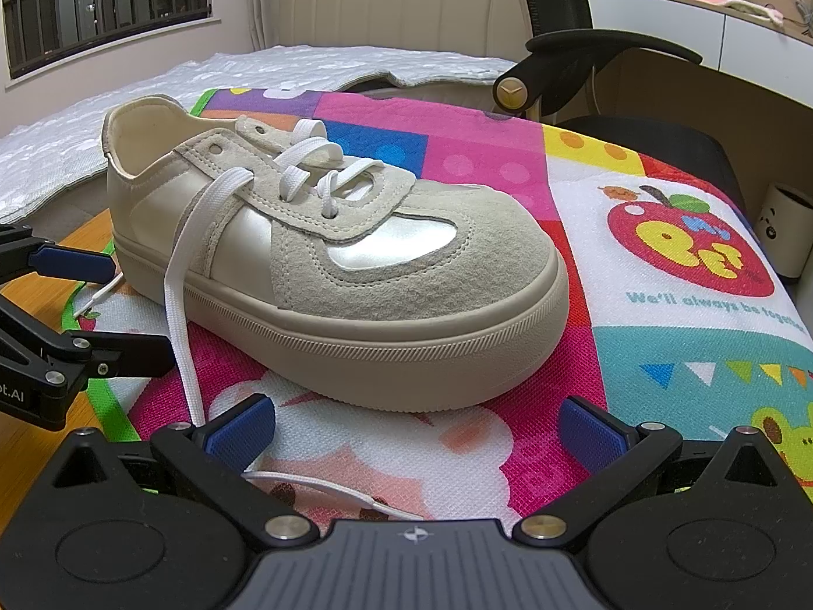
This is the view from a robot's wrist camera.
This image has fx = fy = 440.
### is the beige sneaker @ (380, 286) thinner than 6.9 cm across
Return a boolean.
False

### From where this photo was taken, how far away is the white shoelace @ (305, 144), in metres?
Approx. 0.167 m

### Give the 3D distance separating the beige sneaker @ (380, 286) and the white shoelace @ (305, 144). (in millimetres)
Approx. 76 mm

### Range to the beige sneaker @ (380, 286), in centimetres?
Approx. 13.4 cm

